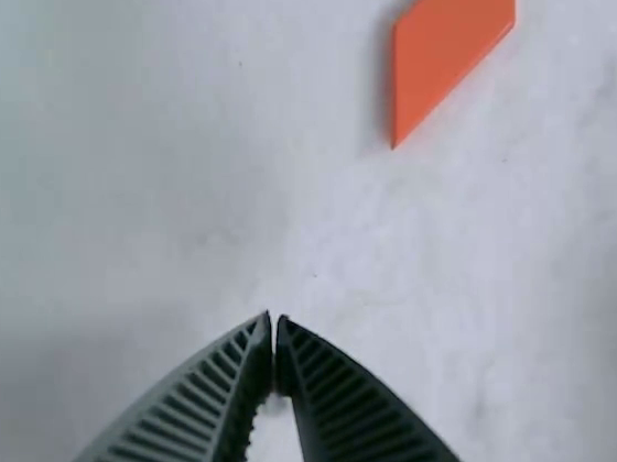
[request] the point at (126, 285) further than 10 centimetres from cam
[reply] yes
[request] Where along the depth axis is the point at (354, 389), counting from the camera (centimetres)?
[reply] around 10.0 centimetres
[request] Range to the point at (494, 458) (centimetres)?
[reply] around 15.2 centimetres
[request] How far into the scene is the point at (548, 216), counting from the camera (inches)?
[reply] around 6.0 inches
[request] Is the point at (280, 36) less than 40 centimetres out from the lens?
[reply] yes
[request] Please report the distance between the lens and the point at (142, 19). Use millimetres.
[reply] around 156 millimetres
